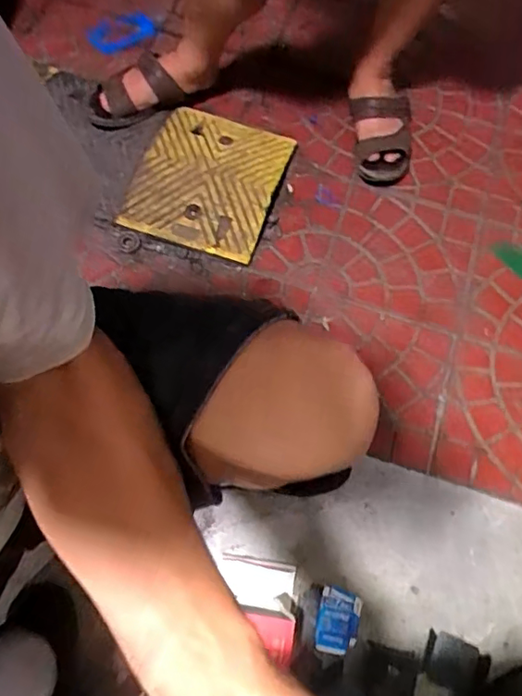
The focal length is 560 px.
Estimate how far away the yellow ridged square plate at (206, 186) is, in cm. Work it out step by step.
Opposite edges: (230, 120), (181, 246)
Physical size: about 24.8 cm
Size in the image = sqrt((230 - 181)^2 + (246 - 120)^2) = 135 px
Distance from the camera = focal length * physical size / size in the image = 560 * 24.8 / 135 = 102.9 cm
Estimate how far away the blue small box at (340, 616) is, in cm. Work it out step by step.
Opposite edges: (342, 589), (332, 655)
Physical size: about 9.2 cm
Size in the image = sqrt((342 - 332)^2 + (655 - 589)^2) = 67 px
Distance from the camera = focal length * physical size / size in the image = 560 * 9.2 / 67 = 76.9 cm
